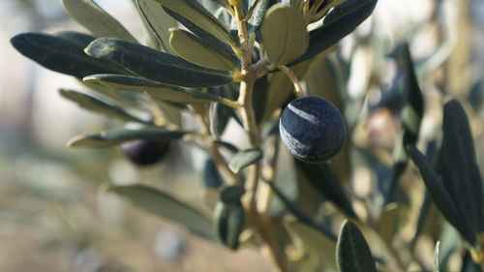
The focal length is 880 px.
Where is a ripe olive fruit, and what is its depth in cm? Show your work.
Position in the image: (312, 129)
Opposite edges: (288, 104), (335, 154)
Size in pixels = sqrt((335 - 288)**2 + (154 - 104)**2) = 69 px
Actual size ~ 1.7 cm
Distance = focal length * actual size / size in pixels = 880 * 1.7 / 69 = 21.7 cm
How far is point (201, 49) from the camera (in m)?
0.21
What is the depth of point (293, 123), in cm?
21.4
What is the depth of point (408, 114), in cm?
26.9
